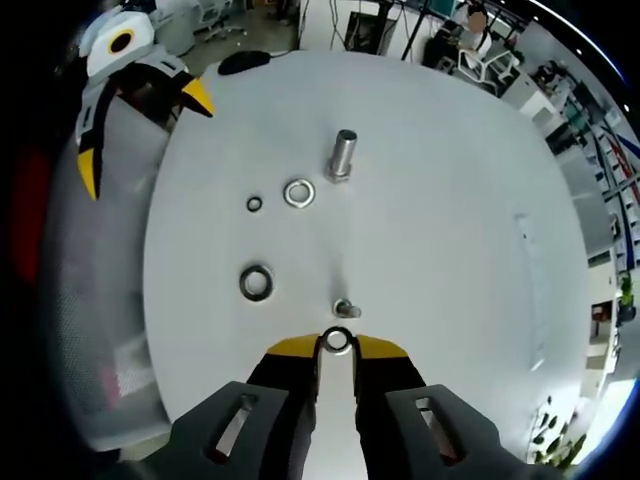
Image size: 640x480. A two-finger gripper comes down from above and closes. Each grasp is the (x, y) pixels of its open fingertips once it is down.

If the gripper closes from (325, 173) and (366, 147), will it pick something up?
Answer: Yes

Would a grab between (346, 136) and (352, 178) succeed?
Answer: Yes

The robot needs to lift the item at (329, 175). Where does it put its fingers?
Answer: [[321, 152], [360, 162]]

